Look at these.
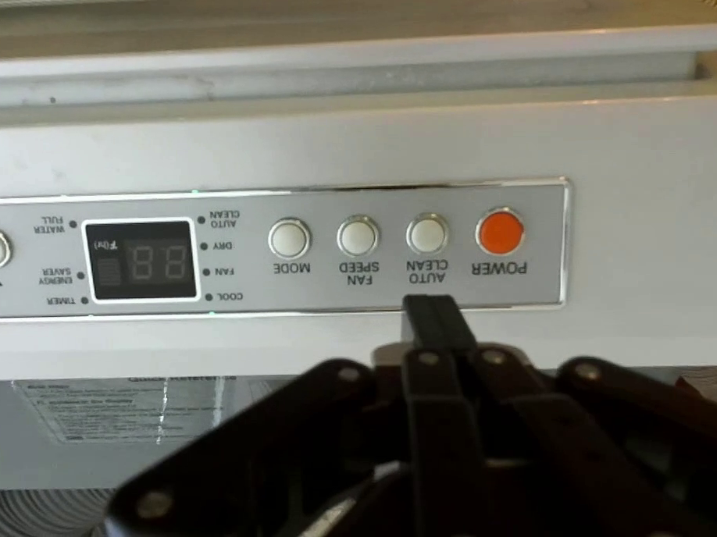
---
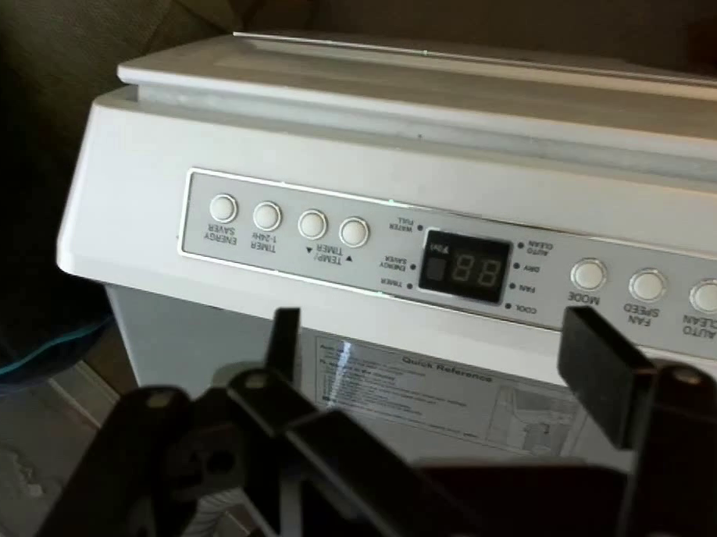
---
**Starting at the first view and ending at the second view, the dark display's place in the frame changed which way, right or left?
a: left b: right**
b

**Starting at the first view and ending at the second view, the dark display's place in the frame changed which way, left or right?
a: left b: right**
b

